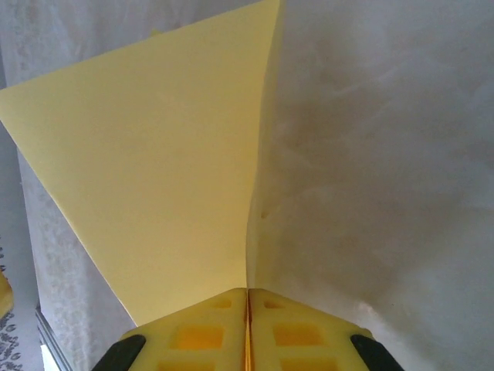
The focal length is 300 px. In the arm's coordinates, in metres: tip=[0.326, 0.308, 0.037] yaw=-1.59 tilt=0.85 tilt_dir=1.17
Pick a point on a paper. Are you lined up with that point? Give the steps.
Paper: at (137, 135)
Spot straight below the gripper: (299, 277)
Gap right in the image: about -0.042 m
Gap up in the image: about 0.051 m
Image right, in the arm's axes = (cos(yaw), sin(yaw)) = (cos(-1.59), sin(-1.59)) = (-0.019, -1.000)
Image up, in the arm's axes = (-sin(yaw), cos(yaw)) = (1.000, -0.019)
Move = gap right * image right + gap up * image up = -0.042 * (-0.019, -1.000) + 0.051 * (1.000, -0.019) = (0.052, 0.041) m
Goal = tip + move = (0.326, 0.308) + (0.052, 0.041) = (0.378, 0.349) m
Distance to move = sqrt(0.052^2 + 0.041^2) = 0.066 m
Lined up (within 0.02 m)? 0.066 >= 0.02, so no
